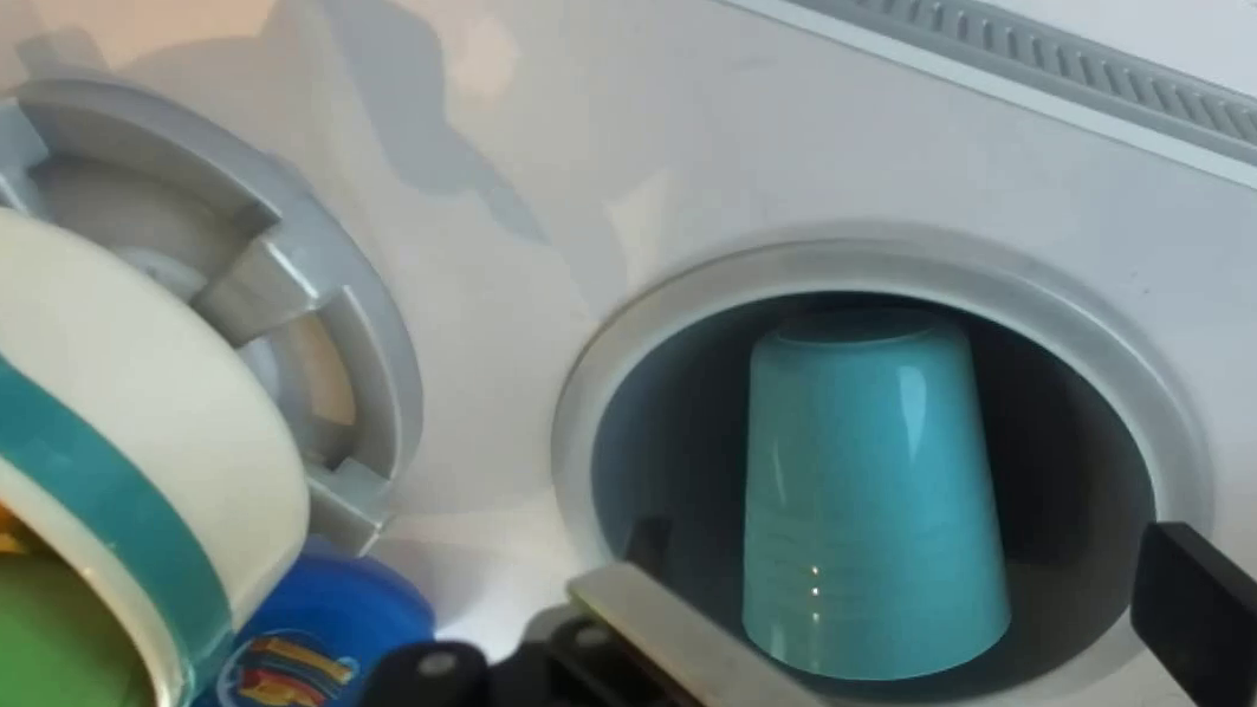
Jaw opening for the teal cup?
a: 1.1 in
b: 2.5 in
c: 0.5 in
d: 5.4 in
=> b
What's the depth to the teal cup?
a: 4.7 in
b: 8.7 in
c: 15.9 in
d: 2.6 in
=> b
